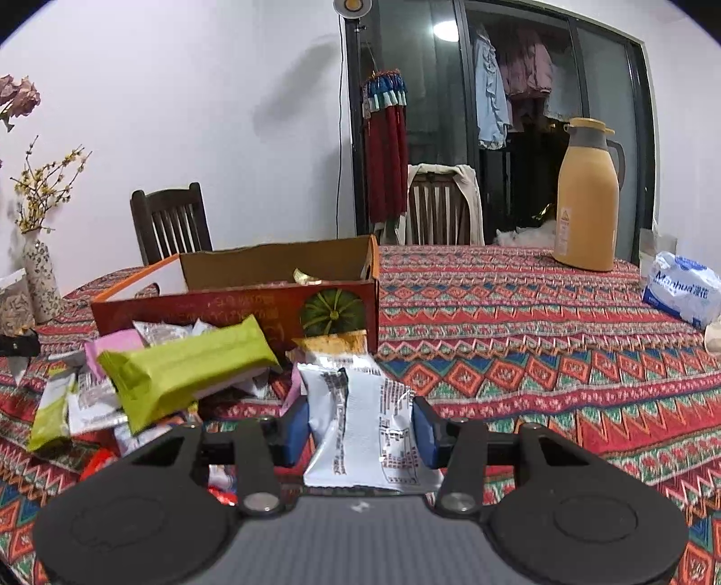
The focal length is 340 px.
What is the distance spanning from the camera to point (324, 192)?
1939mm

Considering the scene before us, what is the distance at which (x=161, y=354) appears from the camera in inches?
7.36

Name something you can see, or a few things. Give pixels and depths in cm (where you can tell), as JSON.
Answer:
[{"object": "tan thermos", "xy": [586, 198], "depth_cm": 50.7}, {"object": "large green packet", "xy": [185, 369], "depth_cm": 19.3}, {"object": "white tissue pack", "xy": [680, 288]}, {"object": "white snack packet", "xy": [365, 419], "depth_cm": 12.6}]

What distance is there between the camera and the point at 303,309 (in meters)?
0.290

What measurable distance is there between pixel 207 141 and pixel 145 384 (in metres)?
1.532

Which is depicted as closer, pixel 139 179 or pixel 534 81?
pixel 139 179

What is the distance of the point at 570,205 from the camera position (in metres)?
0.541

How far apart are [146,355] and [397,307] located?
300 mm

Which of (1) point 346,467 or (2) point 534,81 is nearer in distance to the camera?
(1) point 346,467

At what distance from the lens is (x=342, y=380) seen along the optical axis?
5.05 inches

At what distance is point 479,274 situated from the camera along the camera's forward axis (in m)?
0.532

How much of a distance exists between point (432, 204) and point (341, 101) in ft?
2.902

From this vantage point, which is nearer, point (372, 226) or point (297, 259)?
point (297, 259)

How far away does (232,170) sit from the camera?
1.549 metres

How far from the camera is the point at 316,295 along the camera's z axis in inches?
11.18

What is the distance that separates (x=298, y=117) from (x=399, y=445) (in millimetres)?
2118

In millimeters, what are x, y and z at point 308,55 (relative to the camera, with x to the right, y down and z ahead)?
(-329, -1674, 1561)

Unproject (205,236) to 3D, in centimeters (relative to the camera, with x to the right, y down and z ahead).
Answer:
(-65.4, -36.9, 126.3)
